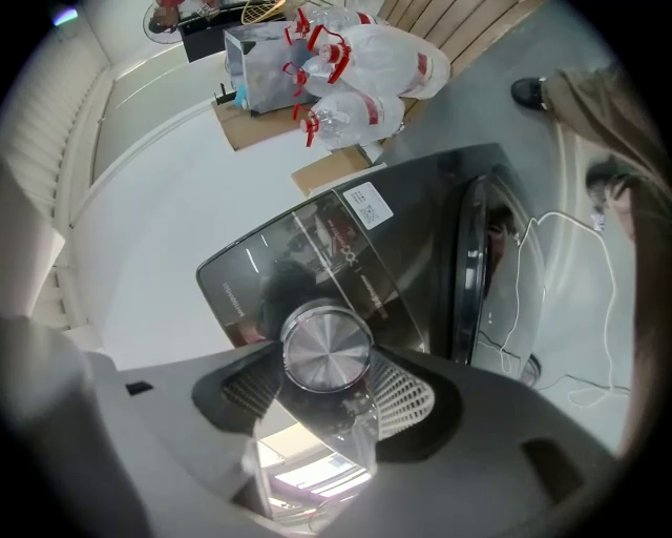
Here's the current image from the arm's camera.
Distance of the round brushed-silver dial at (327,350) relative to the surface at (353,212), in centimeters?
10.8 centimeters.
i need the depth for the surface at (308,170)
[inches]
32.2 inches.
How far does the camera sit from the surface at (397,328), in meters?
0.124 meters.
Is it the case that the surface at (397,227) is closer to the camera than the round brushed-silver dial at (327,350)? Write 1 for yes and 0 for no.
0
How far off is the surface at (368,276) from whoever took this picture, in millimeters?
125 millimeters.
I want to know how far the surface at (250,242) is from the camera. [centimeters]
11.9 centimeters.
